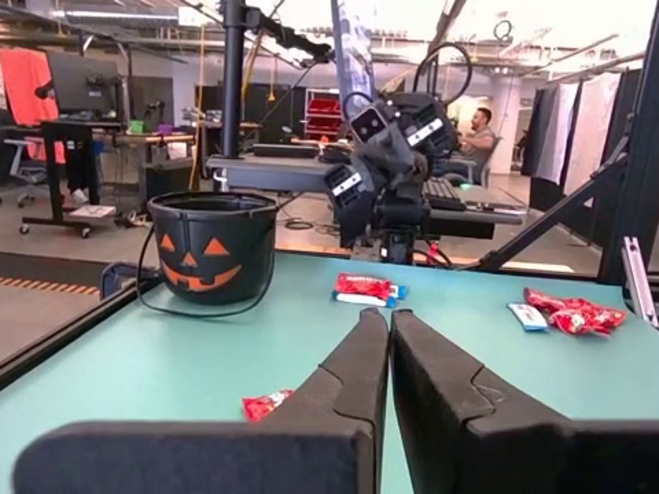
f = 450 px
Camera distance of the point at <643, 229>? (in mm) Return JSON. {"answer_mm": 694}
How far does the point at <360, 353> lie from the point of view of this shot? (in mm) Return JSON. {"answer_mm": 80}
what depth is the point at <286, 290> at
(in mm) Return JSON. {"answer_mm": 675}
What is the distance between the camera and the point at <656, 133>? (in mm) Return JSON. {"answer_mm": 650}
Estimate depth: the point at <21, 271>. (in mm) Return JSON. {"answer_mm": 3161}
